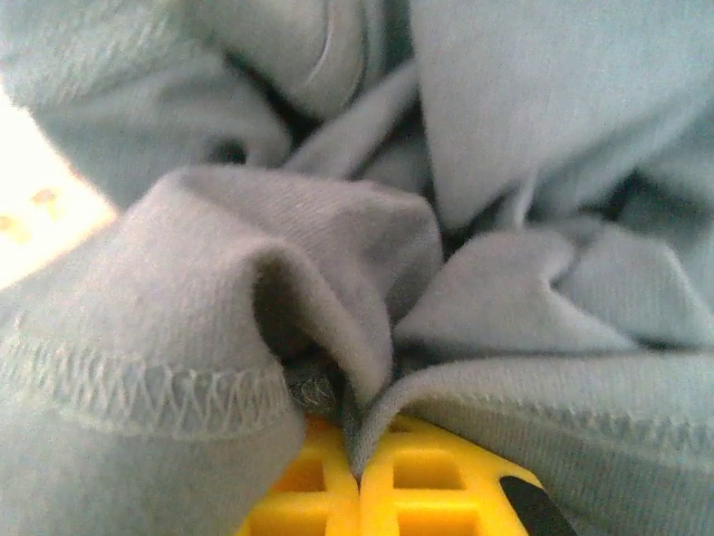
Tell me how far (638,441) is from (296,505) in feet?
0.15

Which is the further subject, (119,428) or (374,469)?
(374,469)

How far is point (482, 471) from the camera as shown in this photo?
0.213 feet

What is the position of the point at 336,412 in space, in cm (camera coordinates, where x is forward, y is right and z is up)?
(7.9, -0.5, -2.7)

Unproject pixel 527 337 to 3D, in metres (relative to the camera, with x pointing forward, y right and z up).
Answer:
(0.071, 0.027, -0.012)

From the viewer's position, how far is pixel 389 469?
66 mm

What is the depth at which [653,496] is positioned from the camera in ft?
0.20

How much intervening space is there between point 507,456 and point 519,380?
0.046 ft

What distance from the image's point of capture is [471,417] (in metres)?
0.07

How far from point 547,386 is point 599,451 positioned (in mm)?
11

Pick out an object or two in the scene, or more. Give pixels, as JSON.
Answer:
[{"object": "t-shirt", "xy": [336, 257]}]

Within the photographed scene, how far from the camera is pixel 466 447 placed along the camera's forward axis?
2.83 inches

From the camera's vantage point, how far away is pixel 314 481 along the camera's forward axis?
0.07m

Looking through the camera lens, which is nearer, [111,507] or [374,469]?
[111,507]

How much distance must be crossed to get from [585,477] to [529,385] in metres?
0.02

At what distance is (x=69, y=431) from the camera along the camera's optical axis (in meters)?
0.04

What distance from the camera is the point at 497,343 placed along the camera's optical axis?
7.3cm
